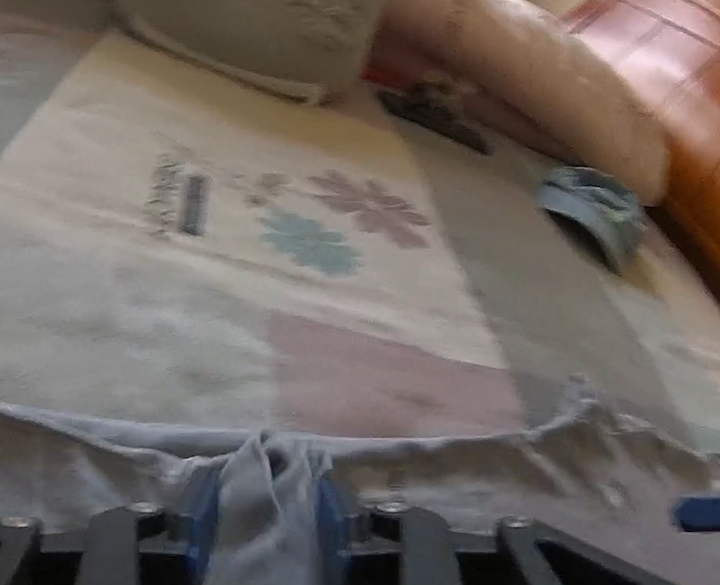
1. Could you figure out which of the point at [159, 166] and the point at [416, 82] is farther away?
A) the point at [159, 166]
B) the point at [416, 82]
B
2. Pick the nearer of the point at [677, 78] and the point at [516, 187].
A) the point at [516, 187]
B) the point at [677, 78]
A
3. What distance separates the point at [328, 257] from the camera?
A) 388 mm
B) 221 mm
A
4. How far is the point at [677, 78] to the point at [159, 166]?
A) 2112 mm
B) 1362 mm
B
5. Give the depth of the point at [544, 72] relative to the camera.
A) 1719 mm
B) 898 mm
B
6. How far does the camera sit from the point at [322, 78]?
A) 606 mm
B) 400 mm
A
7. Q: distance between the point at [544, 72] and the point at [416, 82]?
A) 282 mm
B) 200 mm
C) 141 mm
A
